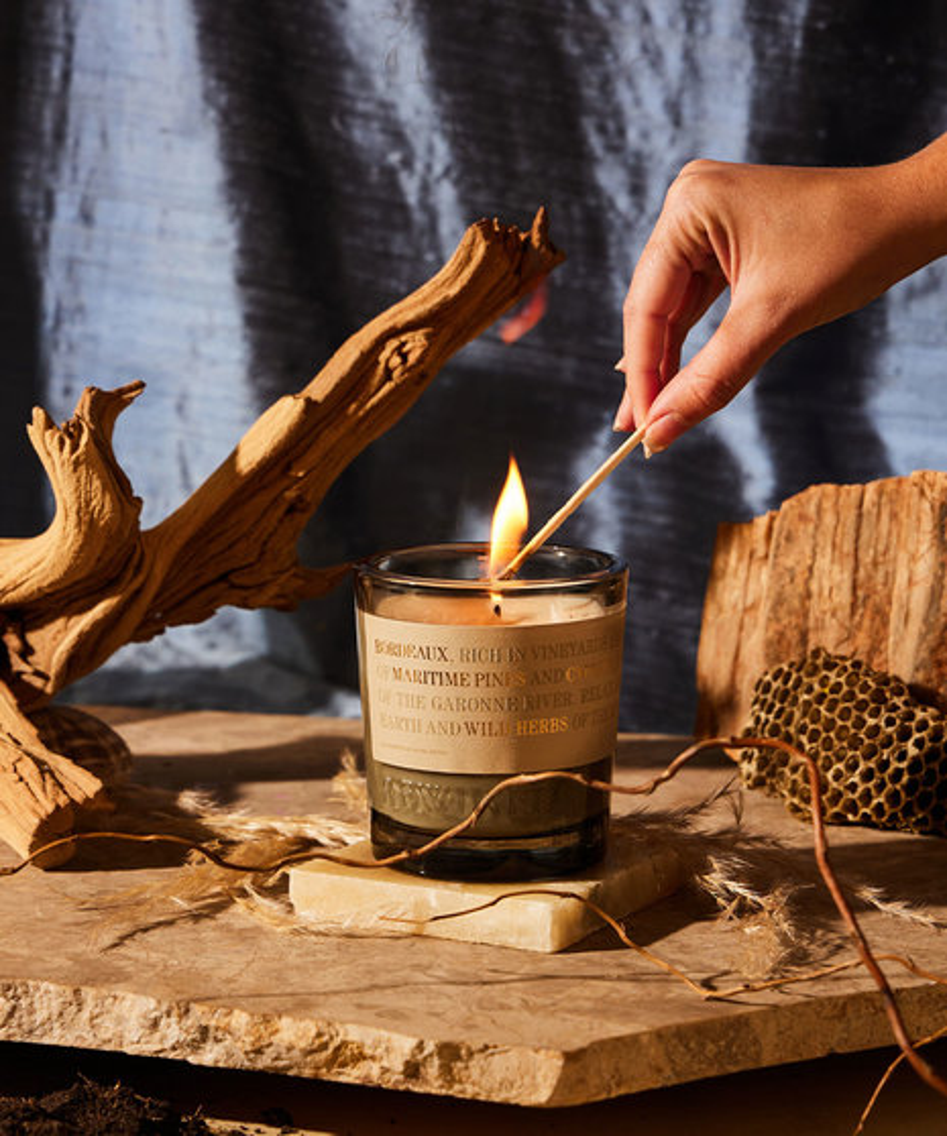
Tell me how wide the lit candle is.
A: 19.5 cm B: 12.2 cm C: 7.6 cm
C
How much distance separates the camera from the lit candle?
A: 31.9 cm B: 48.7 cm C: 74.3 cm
C
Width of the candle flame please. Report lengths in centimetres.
1.1 cm.
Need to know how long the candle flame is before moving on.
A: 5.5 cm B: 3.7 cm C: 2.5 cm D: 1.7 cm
B
